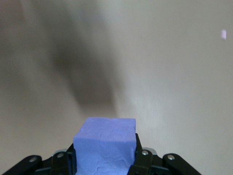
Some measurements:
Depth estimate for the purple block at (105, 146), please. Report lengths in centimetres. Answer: roughly 12.3 cm
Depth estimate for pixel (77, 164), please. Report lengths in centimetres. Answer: roughly 12.2 cm
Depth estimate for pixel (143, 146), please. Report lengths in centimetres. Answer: roughly 28.8 cm
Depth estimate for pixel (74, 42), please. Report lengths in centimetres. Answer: roughly 27.3 cm
